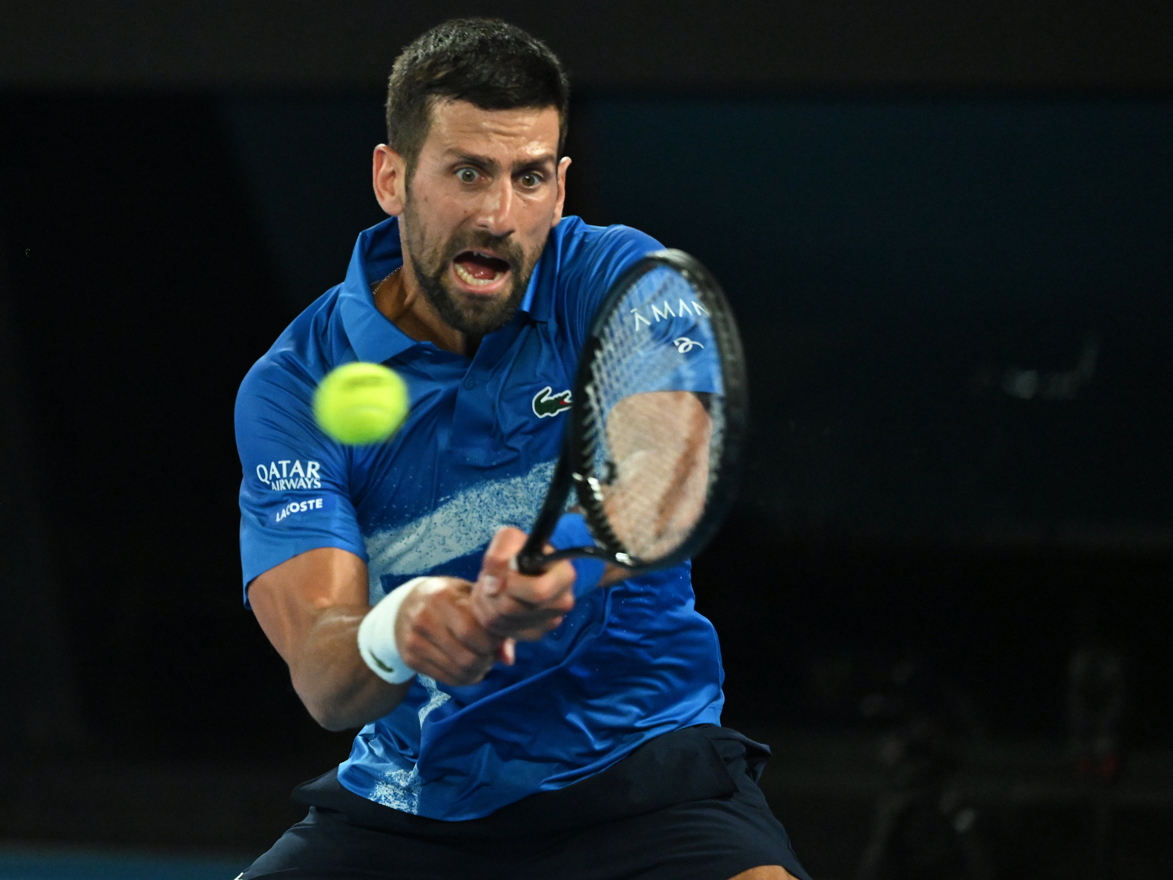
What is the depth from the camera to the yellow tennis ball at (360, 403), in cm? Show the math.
Edges: (312, 403), (408, 403)
Physical size across the view ≈ 7.6 cm
Size in pixels = 408 - 312 = 96 px
Focal length ≈ 16500 px
Distance from the camera = focal length · physical size / size in pixels = 16500 · 7.6 / 96 = 1306.2 cm
